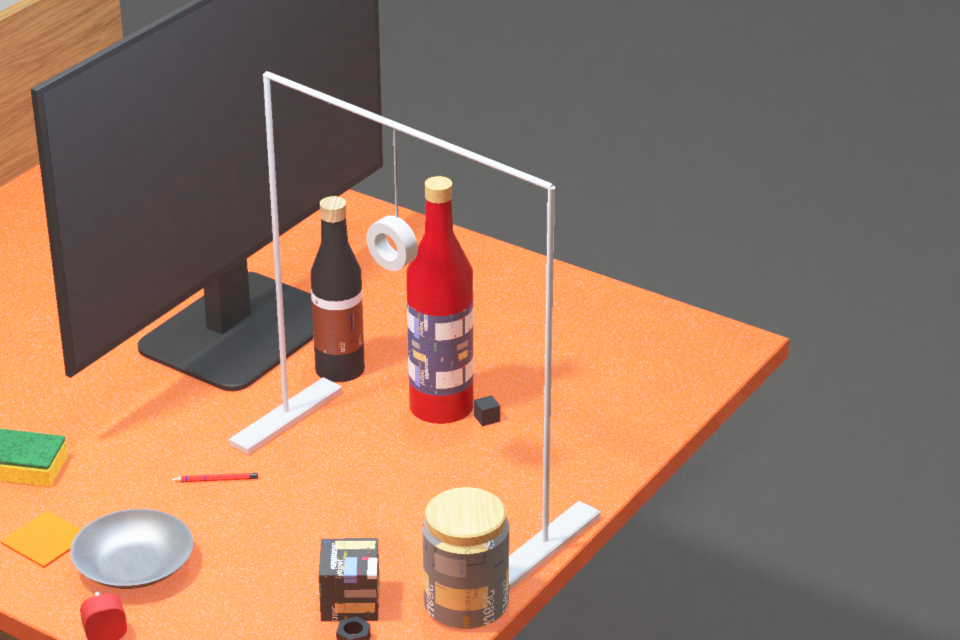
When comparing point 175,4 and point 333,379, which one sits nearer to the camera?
point 333,379

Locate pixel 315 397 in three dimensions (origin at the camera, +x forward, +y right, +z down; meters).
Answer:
(2.709, -0.193, 0.091)

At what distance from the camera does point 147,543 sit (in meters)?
2.493

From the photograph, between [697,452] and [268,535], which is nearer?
[268,535]

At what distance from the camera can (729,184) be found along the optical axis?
4.678 metres

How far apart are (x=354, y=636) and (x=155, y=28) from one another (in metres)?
0.702

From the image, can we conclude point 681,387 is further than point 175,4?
No

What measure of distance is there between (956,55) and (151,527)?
10.258 ft

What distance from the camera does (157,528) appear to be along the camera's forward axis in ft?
8.200

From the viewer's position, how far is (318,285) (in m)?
2.689

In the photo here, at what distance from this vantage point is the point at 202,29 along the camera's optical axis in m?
2.588

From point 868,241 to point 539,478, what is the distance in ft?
6.703

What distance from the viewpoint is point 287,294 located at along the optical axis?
9.518 feet

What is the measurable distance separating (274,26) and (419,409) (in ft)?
1.574

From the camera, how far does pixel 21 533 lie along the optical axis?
250.9cm

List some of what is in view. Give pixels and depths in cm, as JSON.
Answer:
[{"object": "pencil", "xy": [217, 477], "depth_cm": 259.0}]

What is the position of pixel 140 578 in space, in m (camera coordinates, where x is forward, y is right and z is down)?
(2.444, -0.360, 0.274)

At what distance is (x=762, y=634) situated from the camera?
352.2cm
